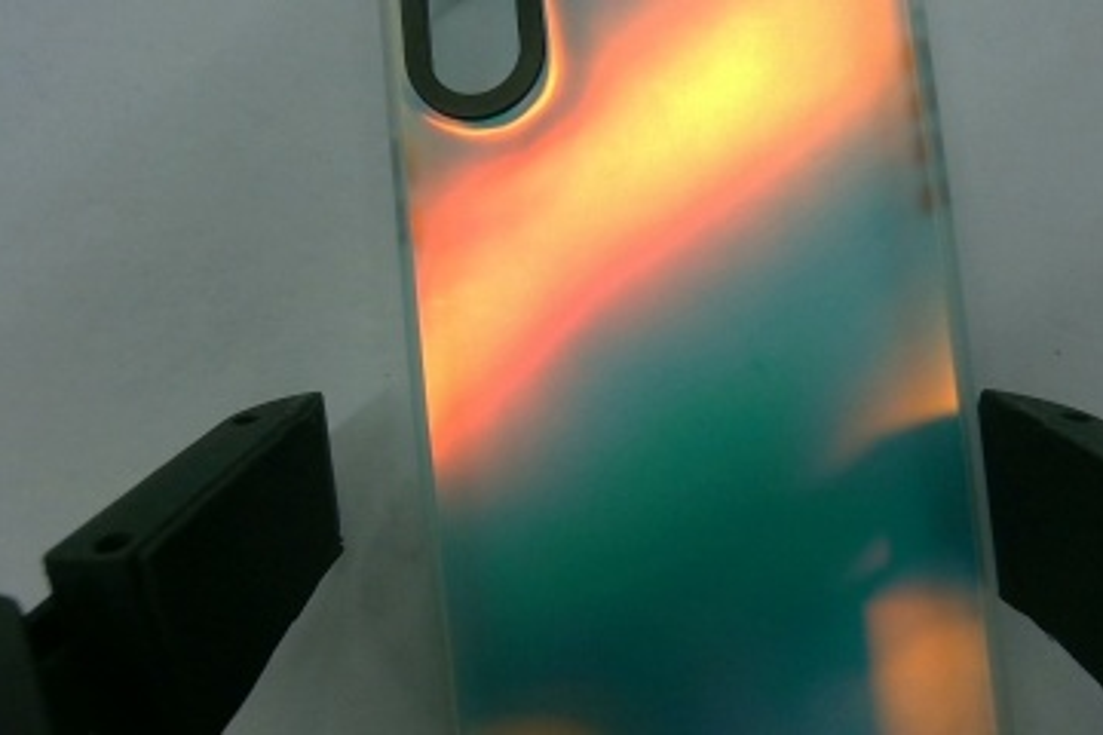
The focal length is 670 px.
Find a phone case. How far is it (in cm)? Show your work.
Position in the image: (693, 399)
Edges: (415, 391), (961, 343)
Span in pixels = sqrt((961 - 415)**2 + (391 - 343)**2) = 548 px
Real span ~ 8.2 cm
Depth = focal length * real span / span in pixels = 670 * 8.2 / 548 = 10.0 cm
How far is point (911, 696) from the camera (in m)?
0.096
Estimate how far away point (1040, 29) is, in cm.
10.0
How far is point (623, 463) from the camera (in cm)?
9.9
